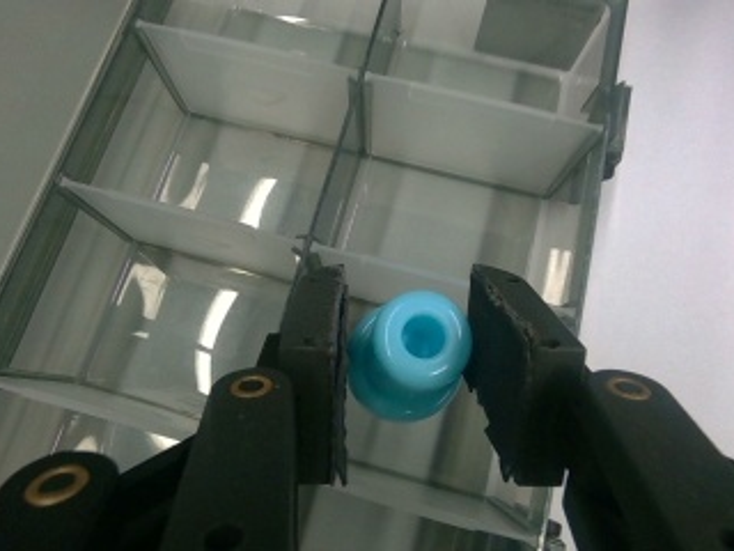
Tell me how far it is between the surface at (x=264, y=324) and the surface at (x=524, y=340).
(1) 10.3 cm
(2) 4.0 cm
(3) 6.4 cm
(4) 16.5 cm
1
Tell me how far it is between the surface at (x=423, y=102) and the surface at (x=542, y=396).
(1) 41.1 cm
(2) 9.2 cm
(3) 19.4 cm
2
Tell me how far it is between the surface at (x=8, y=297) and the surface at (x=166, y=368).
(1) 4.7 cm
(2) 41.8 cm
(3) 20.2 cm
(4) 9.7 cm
1
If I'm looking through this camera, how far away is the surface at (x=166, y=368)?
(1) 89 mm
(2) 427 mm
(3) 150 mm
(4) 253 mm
3
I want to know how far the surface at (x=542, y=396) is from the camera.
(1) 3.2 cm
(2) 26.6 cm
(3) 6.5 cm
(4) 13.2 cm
3
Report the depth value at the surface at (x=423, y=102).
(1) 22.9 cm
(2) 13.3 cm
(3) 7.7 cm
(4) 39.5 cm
2
